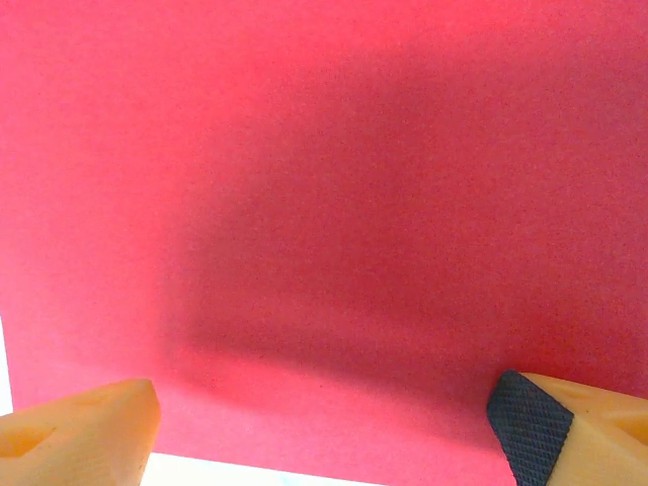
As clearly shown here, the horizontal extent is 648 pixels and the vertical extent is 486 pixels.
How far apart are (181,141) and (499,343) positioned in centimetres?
8.9

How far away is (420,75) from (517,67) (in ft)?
0.06

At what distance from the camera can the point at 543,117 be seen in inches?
3.14

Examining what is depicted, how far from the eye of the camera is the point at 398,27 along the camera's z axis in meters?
0.08

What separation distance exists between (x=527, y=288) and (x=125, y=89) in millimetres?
104

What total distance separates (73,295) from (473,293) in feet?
0.34

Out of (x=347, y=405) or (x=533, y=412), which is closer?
(x=533, y=412)

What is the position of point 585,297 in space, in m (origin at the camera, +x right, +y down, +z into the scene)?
(0.057, 0.012, 0.087)

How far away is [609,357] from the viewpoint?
8.9 centimetres

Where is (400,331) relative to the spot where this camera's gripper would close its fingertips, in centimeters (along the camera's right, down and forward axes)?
(1.7, -1.4, 0.3)

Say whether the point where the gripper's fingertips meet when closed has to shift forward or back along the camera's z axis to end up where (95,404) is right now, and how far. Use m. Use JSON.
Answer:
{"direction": "back", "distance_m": 0.017}

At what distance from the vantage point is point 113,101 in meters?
0.09

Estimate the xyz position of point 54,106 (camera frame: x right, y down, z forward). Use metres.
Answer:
(-0.067, -0.033, 0.096)

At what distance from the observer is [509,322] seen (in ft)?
0.30

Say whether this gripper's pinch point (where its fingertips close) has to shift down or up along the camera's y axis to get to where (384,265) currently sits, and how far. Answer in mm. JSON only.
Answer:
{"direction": "up", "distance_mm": 30}

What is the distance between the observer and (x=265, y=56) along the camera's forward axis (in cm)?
8.6

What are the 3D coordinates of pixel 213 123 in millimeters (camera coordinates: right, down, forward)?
(-26, -28, 91)

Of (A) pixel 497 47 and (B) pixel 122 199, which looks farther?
(B) pixel 122 199

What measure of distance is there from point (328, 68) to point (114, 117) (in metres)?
0.05

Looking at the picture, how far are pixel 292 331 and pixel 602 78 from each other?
87 mm

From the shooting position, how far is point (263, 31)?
0.09 metres

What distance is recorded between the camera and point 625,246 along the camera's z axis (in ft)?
0.27

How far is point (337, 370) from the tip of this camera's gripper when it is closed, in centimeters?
0.9

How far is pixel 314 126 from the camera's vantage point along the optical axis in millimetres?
88

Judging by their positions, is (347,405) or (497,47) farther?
(347,405)
